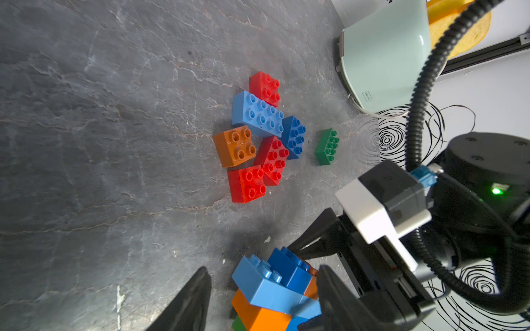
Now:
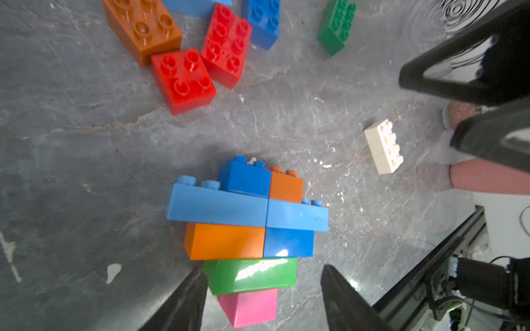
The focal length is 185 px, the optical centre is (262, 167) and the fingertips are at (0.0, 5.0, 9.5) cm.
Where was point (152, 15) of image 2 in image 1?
[244, 143]
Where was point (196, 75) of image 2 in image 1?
[259, 184]
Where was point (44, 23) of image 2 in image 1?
[180, 134]
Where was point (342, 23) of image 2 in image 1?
[331, 150]
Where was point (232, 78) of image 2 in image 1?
[272, 183]
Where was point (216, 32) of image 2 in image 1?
[271, 155]
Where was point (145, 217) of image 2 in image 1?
[202, 280]
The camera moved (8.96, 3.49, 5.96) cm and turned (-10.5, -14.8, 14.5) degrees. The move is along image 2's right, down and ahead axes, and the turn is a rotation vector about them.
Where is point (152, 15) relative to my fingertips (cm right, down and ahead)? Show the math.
In image 1: (244, 143)
Lens distortion: small
Corrected for the turn = (244, 143) rotated by (10.5, 14.8, -14.5) degrees = (282, 107)
Disparity in x = 282 - 152 = 130 px
Pixels from centre = 282 - 262 = 20 px
Depth = (focal length · move right - pixels from centre · move ahead) / disparity = (185 · 8.96 - 20 · 5.96) / 130 = (1657.6 - 119.2) / 130 = 1538.4 / 130 = 11.8 cm
Right of the camera ≈ -7.0 cm
Down from the camera ≈ -9.1 cm
From the fingertips = (right, down, depth) - fingertips = (-7.0, -9.1, 11.8) - (0.0, 5.0, 9.5) = (-7.0, -14.1, 2.3) cm
Between the fingers? no
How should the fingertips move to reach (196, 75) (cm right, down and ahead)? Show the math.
In image 1: (259, 184)
Lens distortion: small
Corrected for the turn = (259, 184) rotated by (10.5, 14.8, -14.5) degrees = (307, 144)
Disparity in x = 307 - 196 = 111 px
Pixels from centre = 307 - 262 = 45 px
Depth = (focal length · move right - pixels from centre · move ahead) / disparity = (185 · 8.96 - 45 · 5.96) / 111 = (1657.6 - 268.2) / 111 = 1389.4 / 111 = 12.5 cm
Right of the camera ≈ -4.5 cm
Down from the camera ≈ -5.8 cm
From the fingertips = (right, down, depth) - fingertips = (-4.5, -5.8, 12.5) - (0.0, 5.0, 9.5) = (-4.5, -10.8, 3.0) cm
Between the fingers? no
